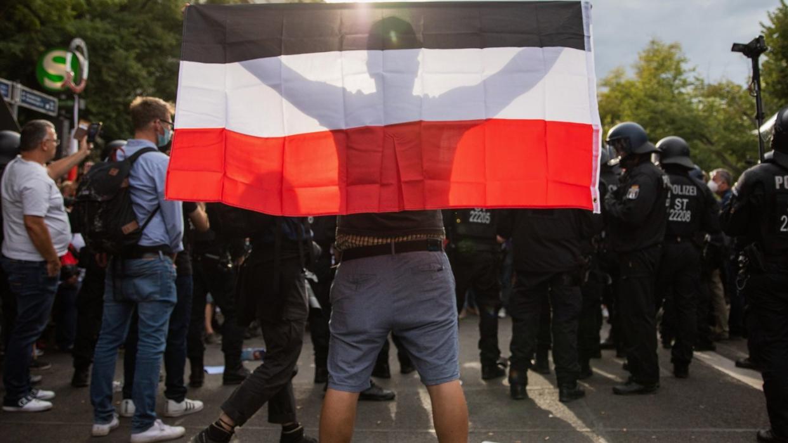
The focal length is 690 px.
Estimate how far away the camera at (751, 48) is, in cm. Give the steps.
Edges: (730, 51), (765, 41)
Real size ≈ 29.4 cm
Size in pixels = √((765 - 730)² + (51 - 41)²) = 36 px
Depth = focal length × real size / size in pixels = 690 × 29.4 / 36 = 563.5 cm
